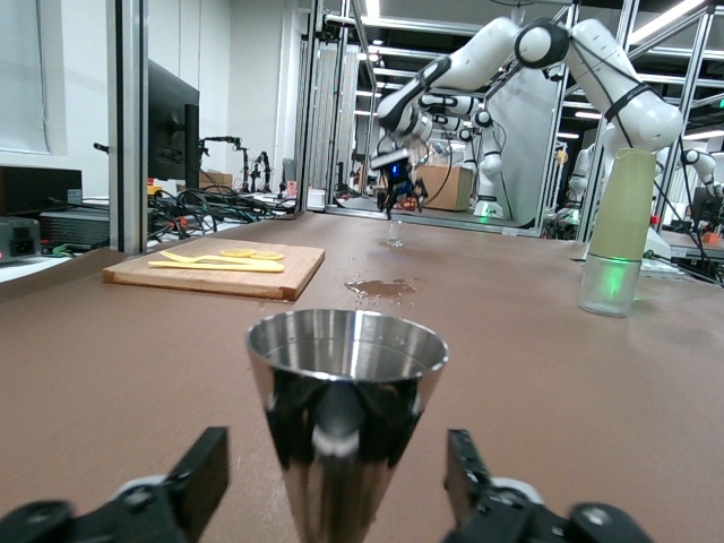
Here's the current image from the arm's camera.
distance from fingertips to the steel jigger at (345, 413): 0.077 m.
